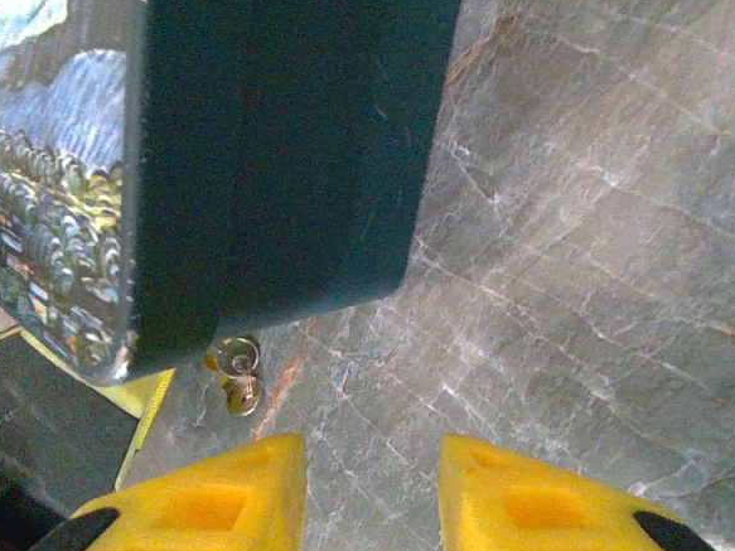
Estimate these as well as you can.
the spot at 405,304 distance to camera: 13 centimeters
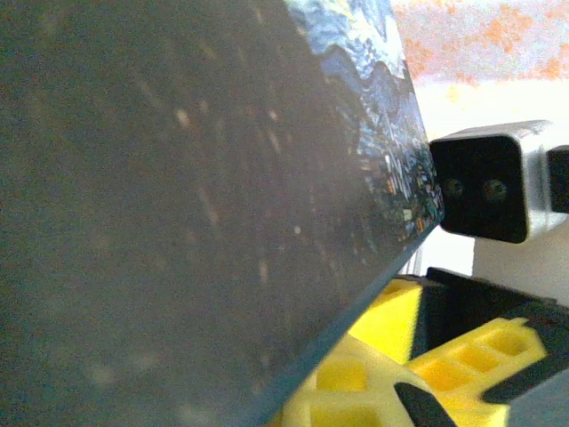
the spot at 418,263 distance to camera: 59 centimeters
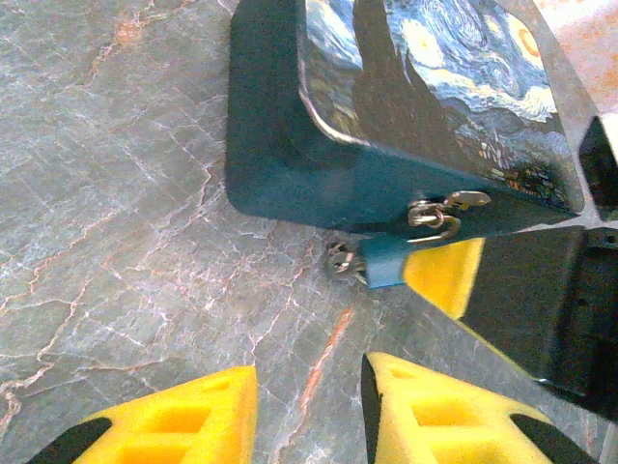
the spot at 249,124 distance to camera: 15 centimeters
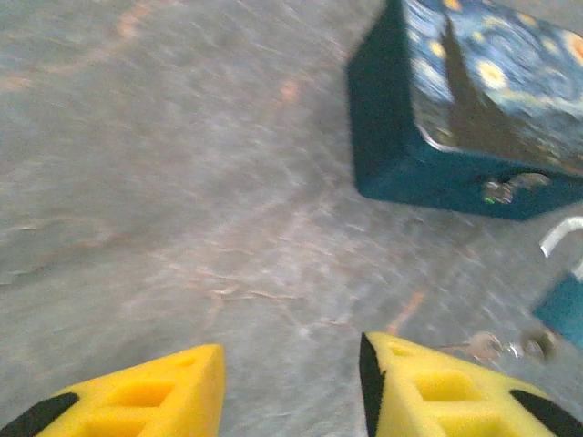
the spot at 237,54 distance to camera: 25 centimeters
